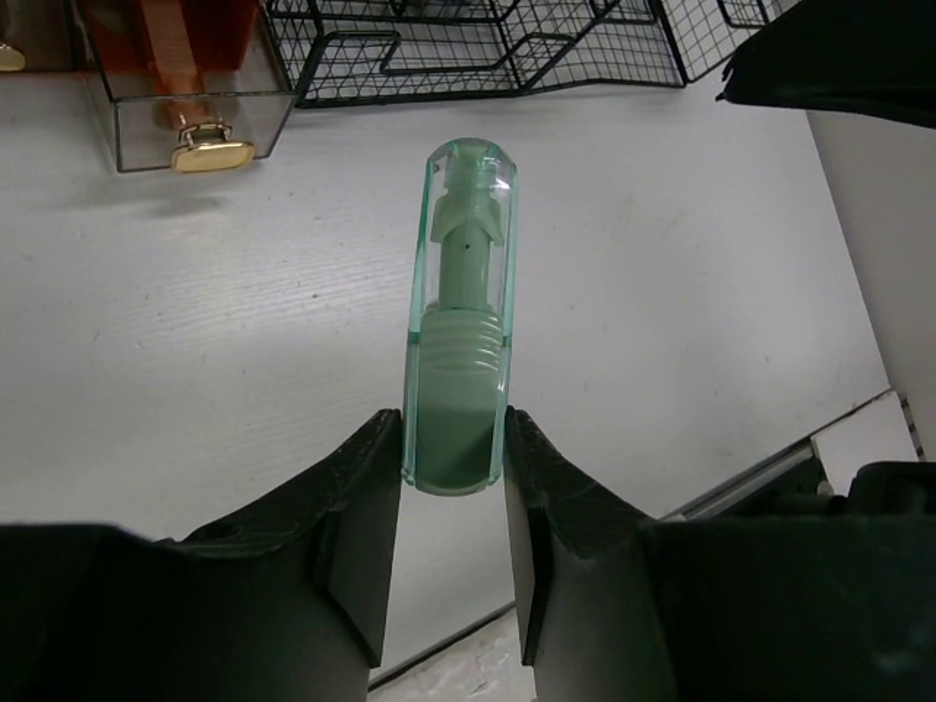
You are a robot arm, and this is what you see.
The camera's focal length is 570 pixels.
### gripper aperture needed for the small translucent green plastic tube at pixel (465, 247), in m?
0.024 meters

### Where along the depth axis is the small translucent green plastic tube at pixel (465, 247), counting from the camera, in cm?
12.3 centimeters

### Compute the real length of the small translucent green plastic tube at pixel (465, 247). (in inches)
3.1 inches

